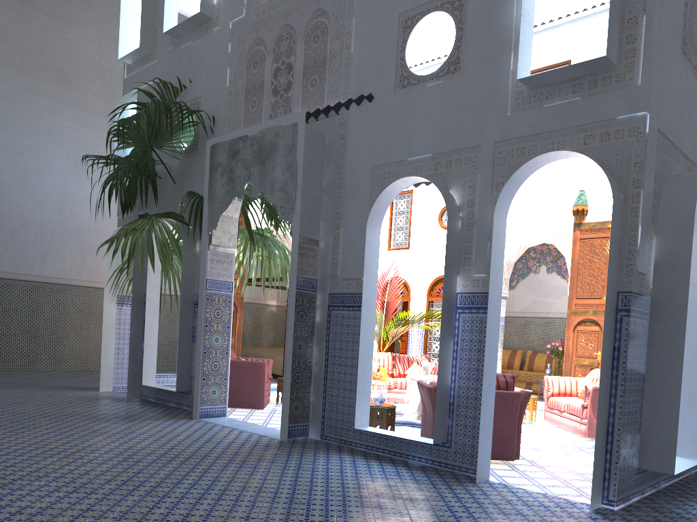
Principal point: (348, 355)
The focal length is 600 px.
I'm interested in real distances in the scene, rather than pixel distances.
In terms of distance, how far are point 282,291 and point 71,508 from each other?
32.6 feet

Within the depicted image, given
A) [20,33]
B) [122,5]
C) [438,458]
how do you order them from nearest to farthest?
1. [438,458]
2. [122,5]
3. [20,33]

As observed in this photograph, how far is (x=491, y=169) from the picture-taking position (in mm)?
3526

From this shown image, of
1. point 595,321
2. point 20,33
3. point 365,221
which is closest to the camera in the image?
point 365,221

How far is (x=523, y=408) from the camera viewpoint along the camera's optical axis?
4520 millimetres

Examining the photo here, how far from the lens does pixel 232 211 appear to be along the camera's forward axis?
5.16 m

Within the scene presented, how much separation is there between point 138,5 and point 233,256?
3.78 metres

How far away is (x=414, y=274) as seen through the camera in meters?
9.66

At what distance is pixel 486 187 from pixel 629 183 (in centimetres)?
82

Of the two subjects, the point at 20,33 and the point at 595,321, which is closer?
the point at 595,321

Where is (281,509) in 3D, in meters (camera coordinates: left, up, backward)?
(0.30, -0.70, -2.69)

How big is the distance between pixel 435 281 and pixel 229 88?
192 inches

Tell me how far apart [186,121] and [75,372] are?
4.61 metres

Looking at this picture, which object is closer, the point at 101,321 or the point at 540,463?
the point at 540,463

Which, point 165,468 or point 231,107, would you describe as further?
point 231,107

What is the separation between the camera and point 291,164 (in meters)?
4.33

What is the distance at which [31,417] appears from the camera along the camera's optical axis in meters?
4.73

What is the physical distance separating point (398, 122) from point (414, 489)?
244 cm

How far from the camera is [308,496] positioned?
2930mm

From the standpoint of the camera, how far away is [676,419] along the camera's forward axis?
3.11m

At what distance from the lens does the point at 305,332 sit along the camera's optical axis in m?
4.49

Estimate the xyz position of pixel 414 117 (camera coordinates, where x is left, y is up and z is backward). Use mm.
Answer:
(-432, 1563, -3924)

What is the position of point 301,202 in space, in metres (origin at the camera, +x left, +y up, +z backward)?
(0.34, 1.12, -4.37)
